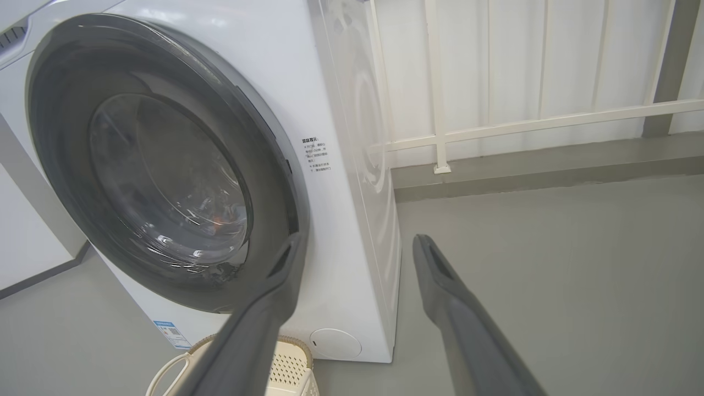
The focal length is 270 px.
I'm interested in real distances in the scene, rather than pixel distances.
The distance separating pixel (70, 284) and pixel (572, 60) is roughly 229 cm.
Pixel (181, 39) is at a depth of 30 cm.
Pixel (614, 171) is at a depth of 89 cm.
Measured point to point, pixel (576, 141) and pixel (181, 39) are 136 cm apart.
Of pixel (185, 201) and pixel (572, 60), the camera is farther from pixel (572, 60).
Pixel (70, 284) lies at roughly 121 cm from the camera.
